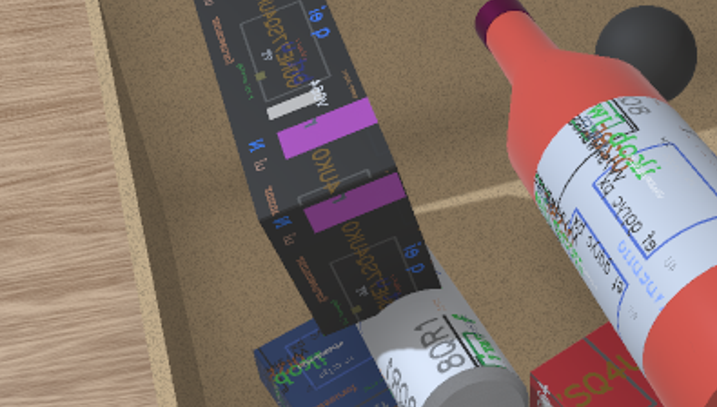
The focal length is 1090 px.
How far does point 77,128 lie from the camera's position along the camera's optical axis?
2.524 feet

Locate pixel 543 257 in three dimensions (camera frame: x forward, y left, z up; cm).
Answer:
(65.0, -11.1, -3.2)

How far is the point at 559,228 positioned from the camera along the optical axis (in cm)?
46.0

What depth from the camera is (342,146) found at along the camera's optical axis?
0.464m

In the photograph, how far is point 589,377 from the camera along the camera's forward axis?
46.5cm

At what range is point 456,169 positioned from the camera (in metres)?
0.706

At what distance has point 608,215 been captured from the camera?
1.394ft

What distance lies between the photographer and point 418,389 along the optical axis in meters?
0.471

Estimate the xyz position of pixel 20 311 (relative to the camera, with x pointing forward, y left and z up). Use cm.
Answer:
(66.0, 19.9, -6.4)

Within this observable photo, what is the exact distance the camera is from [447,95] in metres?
0.713

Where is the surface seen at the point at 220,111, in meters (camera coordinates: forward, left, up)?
(0.672, 0.084, 0.056)

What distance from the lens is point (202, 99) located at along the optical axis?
661mm
